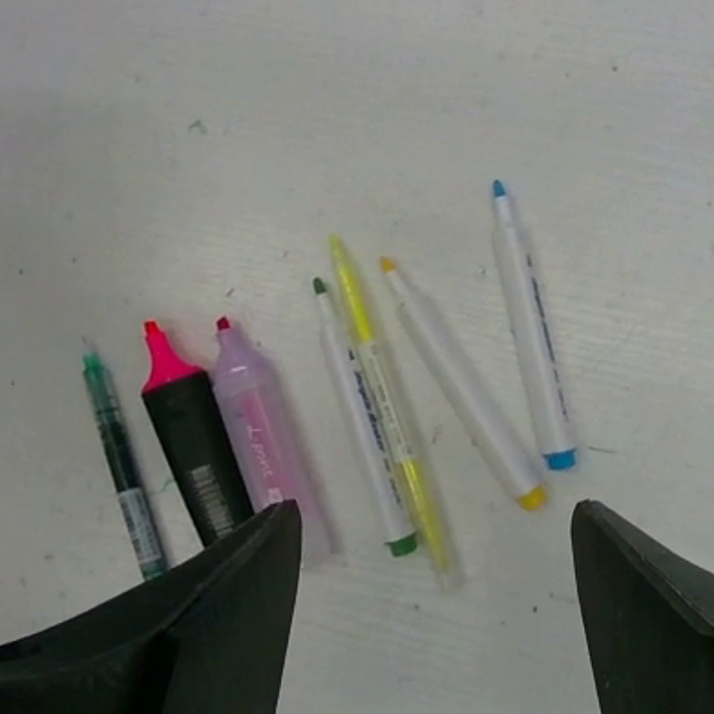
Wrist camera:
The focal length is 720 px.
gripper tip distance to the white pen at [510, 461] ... 12 centimetres
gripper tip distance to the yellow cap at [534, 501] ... 13 centimetres
